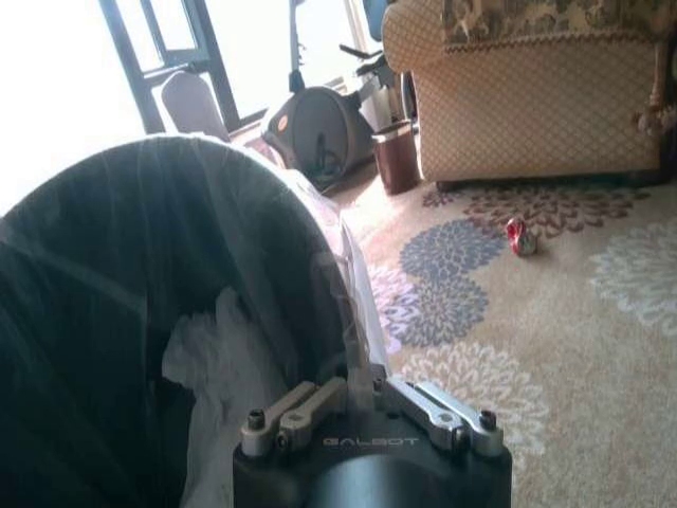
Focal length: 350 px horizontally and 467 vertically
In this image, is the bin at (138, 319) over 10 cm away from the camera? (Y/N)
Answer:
Y
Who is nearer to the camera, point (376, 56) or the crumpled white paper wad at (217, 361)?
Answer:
The crumpled white paper wad at (217, 361)
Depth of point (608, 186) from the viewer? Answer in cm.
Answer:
112.0 cm
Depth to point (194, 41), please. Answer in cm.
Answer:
264.2 cm
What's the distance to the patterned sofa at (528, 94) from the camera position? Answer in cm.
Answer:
119.1 cm
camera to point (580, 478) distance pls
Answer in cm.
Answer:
50.9 cm
